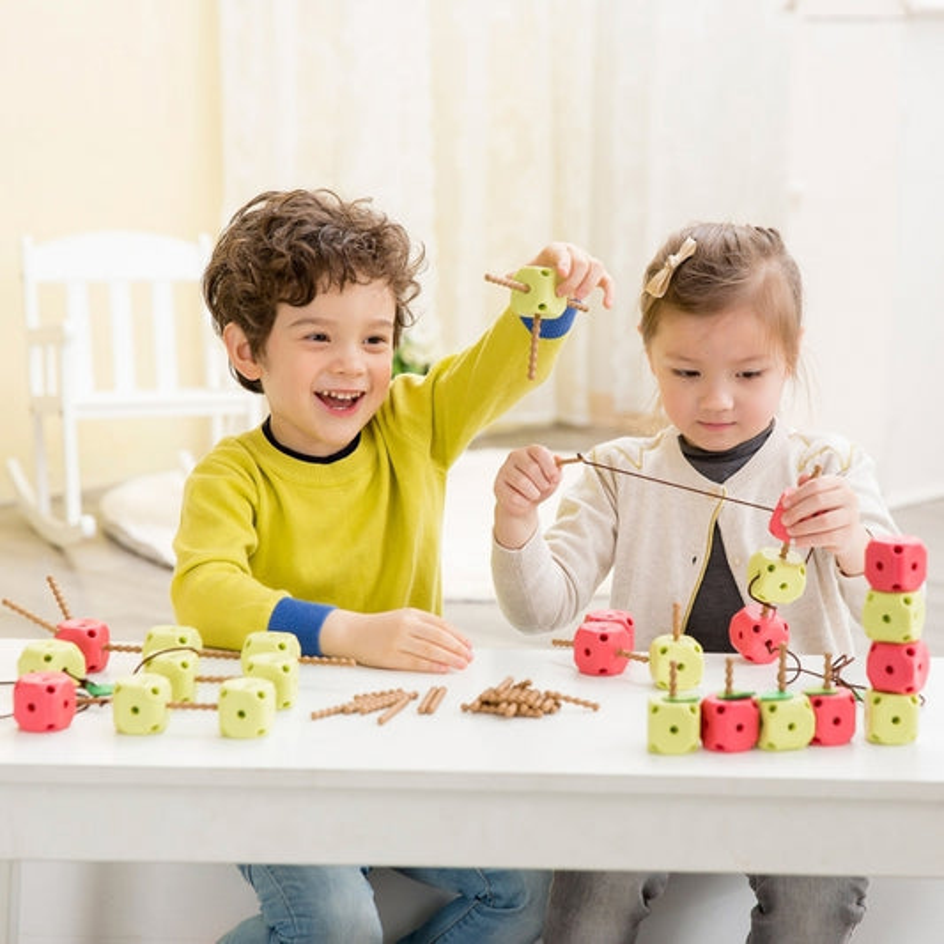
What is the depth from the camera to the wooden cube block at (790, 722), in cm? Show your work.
Edges: (787, 692), (786, 752)
Real span across the view ≈ 3.6 cm
Apparent span = √((787 - 786)² + (752 - 692)²) = 60 px
Focal length ≈ 2430 px
Distance from the camera = focal length · real span / apparent span = 2430 · 3.6 / 60 = 145.8 cm
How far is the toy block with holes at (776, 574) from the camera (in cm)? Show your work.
Edges: (747, 578), (806, 578)
Real span across the view ≈ 4.0 cm
Apparent span = 806 - 747 = 59 px
Distance from the camera = focal length · real span / apparent span = 2430 · 4.0 / 59 = 164.7 cm
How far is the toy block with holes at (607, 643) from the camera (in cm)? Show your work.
Edges: (605, 610), (605, 677)
Real span across the view ≈ 4.5 cm
Apparent span = 677 - 610 = 67 px
Distance from the camera = focal length · real span / apparent span = 2430 · 4.5 / 67 = 163.2 cm
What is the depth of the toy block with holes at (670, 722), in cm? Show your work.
Edges: (674, 698), (674, 756)
Real span across the view ≈ 3.5 cm
Apparent span = 756 - 698 = 58 px
Distance from the camera = focal length · real span / apparent span = 2430 · 3.5 / 58 = 146.6 cm
